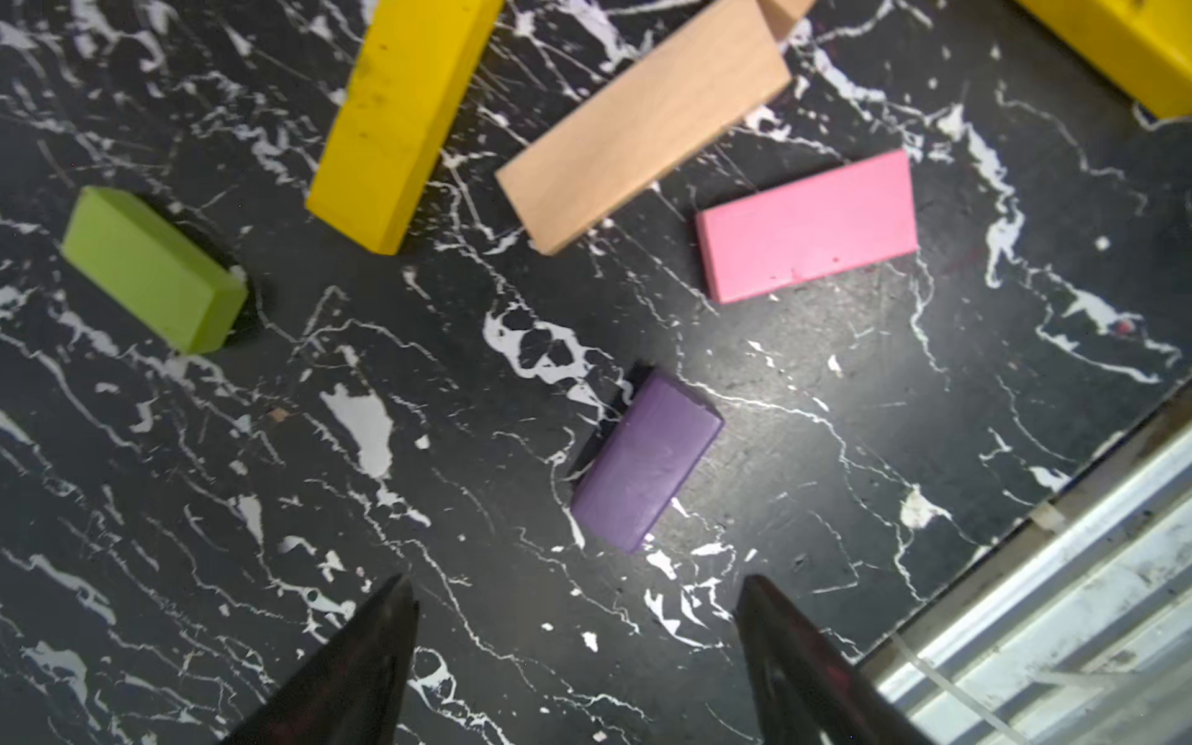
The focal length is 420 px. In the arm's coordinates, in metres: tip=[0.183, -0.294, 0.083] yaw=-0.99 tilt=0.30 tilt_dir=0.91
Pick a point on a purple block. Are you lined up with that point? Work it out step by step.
Purple block: at (644, 460)
Where the gripper would land: (600, 480)
Gap right in the picture: about 0.016 m
Gap up in the picture: about 0.008 m
Picture right, in the arm's axes = (cos(yaw), sin(yaw)) = (cos(-0.99), sin(-0.99)) = (0.549, -0.836)
Picture up, in the arm's axes = (-sin(yaw), cos(yaw)) = (0.836, 0.549)
Move = gap right * picture right + gap up * picture up = 0.016 * (0.549, -0.836) + 0.008 * (0.836, 0.549) = (0.015, -0.009) m
New position = tip + move = (0.183, -0.294) + (0.015, -0.009) = (0.198, -0.303) m
Length of the move = sqrt(0.015^2 + (-0.009)^2) = 0.017 m
Lined up (within 0.02 m)? 0.017 < 0.02, so yes
